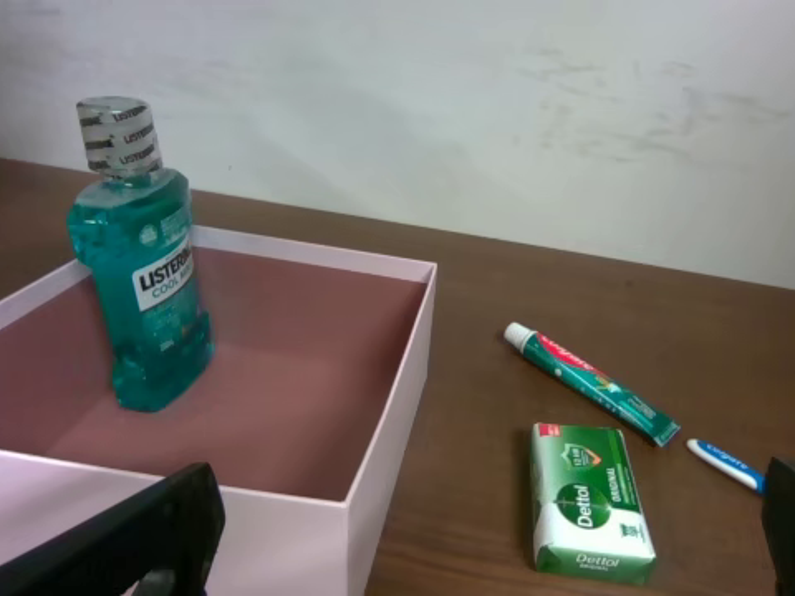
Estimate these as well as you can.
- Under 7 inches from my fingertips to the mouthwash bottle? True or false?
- false
